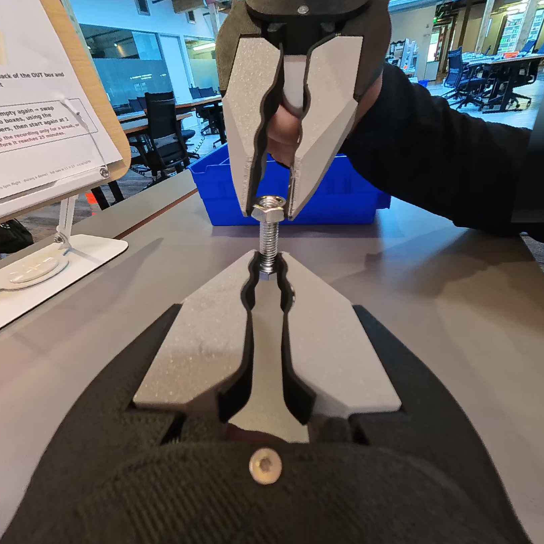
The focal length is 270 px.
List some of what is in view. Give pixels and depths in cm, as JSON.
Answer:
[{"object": "white document stand", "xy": [34, 280], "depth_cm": 37.0}, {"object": "hex nut", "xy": [268, 213], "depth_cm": 12.7}, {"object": "blue bin", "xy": [225, 214], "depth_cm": 44.8}, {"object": "grey table", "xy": [399, 304], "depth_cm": 26.4}, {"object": "bolt", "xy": [266, 245], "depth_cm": 13.5}]

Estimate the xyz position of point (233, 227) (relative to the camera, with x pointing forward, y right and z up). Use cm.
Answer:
(45.8, -6.5, 7.4)

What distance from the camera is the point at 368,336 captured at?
3.24 inches

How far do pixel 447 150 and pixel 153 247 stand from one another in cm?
39.9

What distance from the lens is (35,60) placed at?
1.011ft

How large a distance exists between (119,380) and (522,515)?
0.201 metres

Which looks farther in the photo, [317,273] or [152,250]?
[152,250]

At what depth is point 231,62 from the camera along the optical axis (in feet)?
0.481

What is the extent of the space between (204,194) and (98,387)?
15.71 inches

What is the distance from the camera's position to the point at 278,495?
4.5cm

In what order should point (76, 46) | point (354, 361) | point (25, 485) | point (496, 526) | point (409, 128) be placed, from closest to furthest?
point (496, 526) < point (354, 361) < point (25, 485) < point (409, 128) < point (76, 46)

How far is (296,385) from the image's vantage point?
0.070 m

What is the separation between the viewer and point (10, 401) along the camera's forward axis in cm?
22.2

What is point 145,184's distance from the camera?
3.700 meters

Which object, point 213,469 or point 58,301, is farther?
point 58,301

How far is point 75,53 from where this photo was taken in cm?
34.4

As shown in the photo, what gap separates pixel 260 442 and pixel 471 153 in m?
0.299

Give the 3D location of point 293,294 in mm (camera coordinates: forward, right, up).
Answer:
(100, 8, -9)
